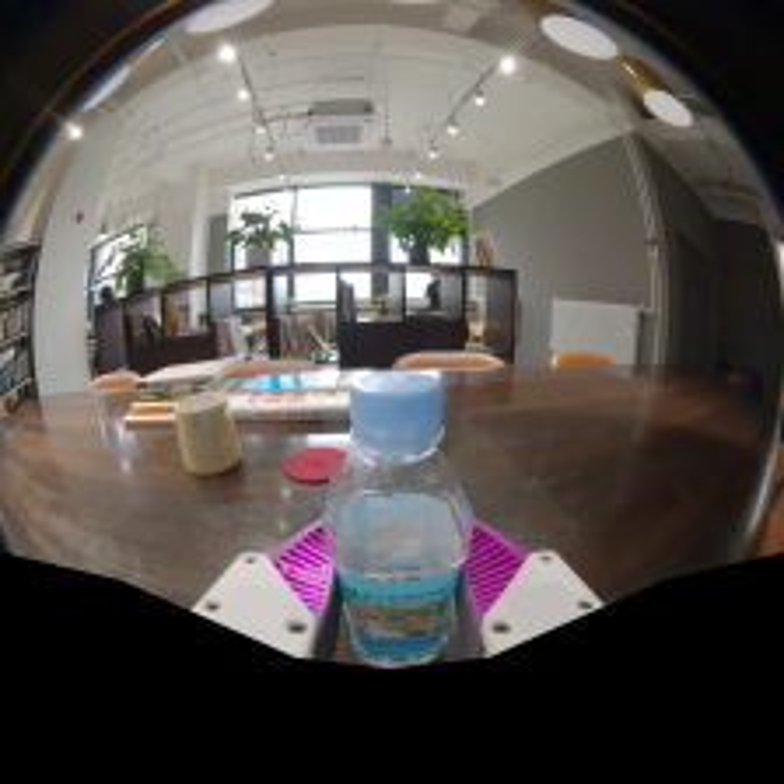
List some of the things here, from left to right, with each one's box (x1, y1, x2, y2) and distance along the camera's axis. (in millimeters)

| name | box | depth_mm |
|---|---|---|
| book | [136, 357, 242, 392] | 573 |
| beige cup | [175, 392, 242, 476] | 330 |
| green potted plant | [228, 210, 294, 266] | 1615 |
| orange chair | [228, 357, 322, 378] | 929 |
| book | [228, 388, 350, 420] | 528 |
| book | [234, 371, 360, 396] | 658 |
| red round coaster | [284, 448, 346, 483] | 377 |
| green potted plant | [378, 189, 472, 266] | 1661 |
| orange chair | [392, 350, 508, 371] | 991 |
| orange chair | [550, 350, 612, 368] | 1091 |

